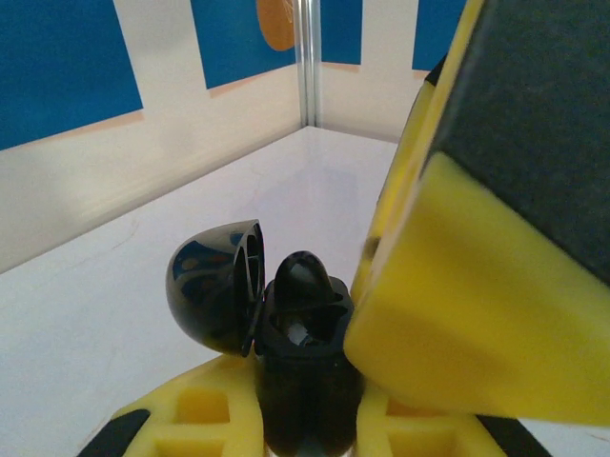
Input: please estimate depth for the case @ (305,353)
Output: 6.0 cm
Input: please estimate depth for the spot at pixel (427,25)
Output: 65.6 cm
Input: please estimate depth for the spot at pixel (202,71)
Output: 62.9 cm
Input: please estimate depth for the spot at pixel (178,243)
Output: 48.5 cm
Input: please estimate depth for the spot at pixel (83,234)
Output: 51.3 cm
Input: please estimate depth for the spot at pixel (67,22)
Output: 45.7 cm
